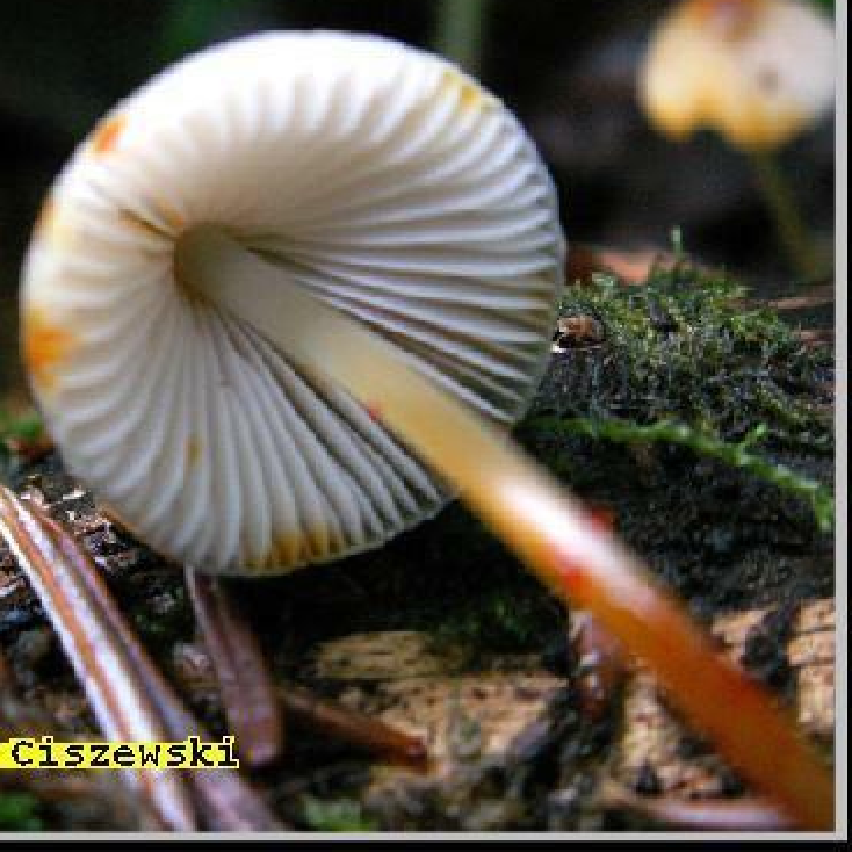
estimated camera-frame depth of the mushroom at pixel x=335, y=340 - 65 millimeters
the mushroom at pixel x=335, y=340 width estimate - 17 millimeters
